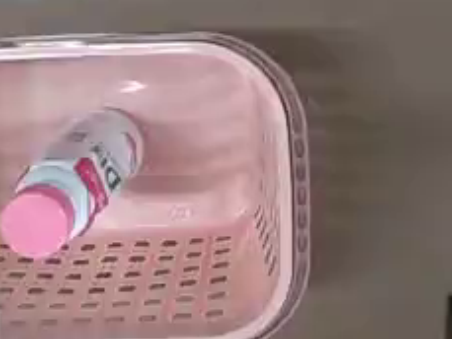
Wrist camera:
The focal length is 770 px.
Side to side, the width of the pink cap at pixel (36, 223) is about 4.1 centimetres.
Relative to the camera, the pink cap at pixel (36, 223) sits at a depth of 43.2 centimetres.
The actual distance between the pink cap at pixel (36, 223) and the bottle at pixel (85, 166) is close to 5.9 centimetres.
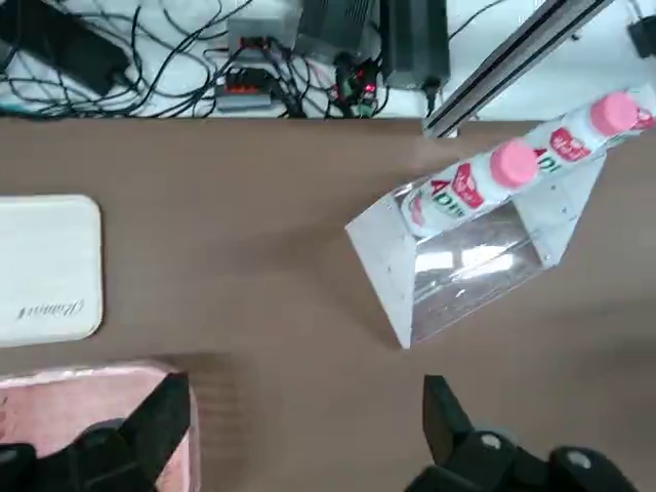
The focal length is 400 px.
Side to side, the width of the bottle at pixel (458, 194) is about 5.7 centimetres.
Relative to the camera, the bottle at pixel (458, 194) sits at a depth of 40.4 centimetres.
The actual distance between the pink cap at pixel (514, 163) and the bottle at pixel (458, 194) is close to 6.7 centimetres.
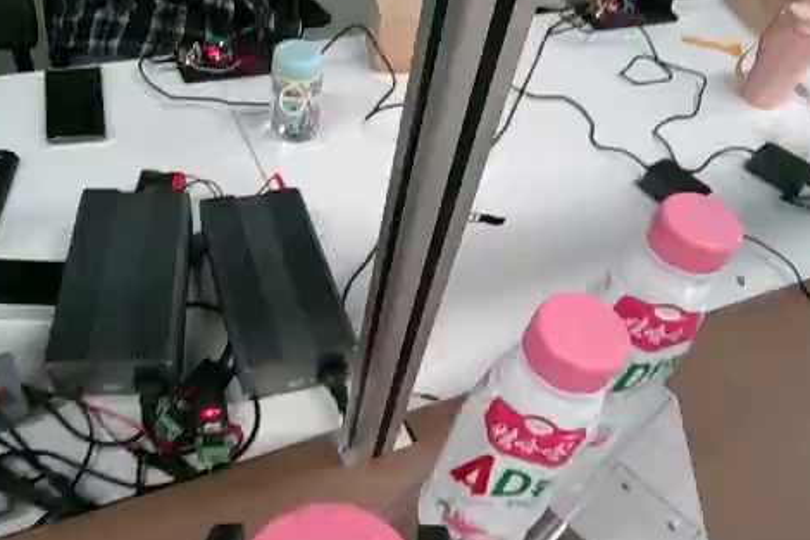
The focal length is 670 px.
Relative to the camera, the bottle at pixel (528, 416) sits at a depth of 28.5 centimetres.
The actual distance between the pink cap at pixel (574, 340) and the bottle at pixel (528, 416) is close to 4.1 centimetres.
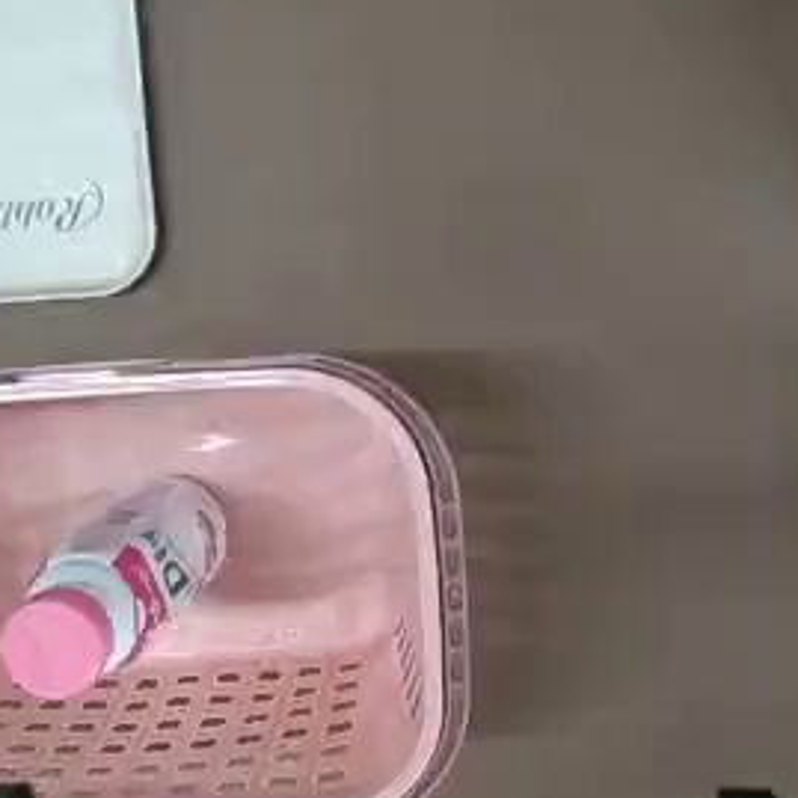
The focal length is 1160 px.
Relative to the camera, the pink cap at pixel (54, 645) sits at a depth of 43.3 centimetres.
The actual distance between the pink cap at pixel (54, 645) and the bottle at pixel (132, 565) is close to 5.8 centimetres.
